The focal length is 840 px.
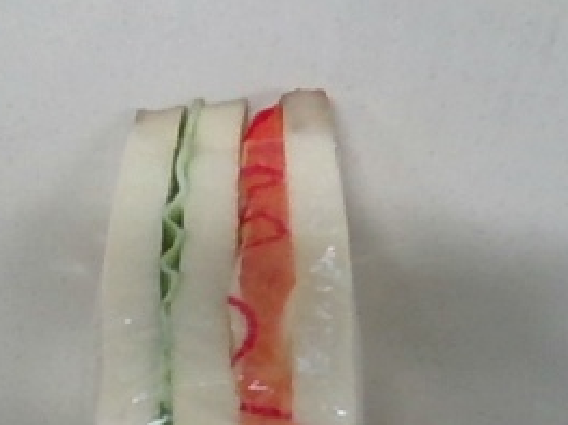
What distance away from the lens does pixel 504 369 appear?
214 mm

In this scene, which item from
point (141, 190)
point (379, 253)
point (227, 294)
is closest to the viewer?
point (227, 294)

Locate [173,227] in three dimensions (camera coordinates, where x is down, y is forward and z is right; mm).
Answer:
(3, 179, -23)

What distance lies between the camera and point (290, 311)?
16.4 cm

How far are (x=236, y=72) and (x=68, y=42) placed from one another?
0.132 feet

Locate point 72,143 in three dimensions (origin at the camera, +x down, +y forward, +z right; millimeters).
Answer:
(-16, 207, -51)

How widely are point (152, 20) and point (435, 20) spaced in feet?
0.215

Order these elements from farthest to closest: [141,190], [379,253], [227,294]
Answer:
1. [379,253]
2. [141,190]
3. [227,294]

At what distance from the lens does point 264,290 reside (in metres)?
0.167

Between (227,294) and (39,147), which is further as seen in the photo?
(39,147)

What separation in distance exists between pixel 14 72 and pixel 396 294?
4.22 inches

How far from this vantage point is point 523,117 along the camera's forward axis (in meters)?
0.205

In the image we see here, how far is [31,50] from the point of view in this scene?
204 millimetres

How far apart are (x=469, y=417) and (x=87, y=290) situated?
0.105 metres

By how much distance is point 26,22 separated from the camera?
7.99 inches

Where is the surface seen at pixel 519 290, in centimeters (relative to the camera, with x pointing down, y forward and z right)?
(2.0, 21.1, 5.9)

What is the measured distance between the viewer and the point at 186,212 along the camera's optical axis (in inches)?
7.20

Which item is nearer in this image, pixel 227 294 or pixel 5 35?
pixel 227 294

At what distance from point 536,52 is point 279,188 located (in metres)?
0.070

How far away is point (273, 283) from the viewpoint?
0.552 feet

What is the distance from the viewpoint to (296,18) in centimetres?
20.2

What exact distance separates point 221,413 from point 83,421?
3.15 inches
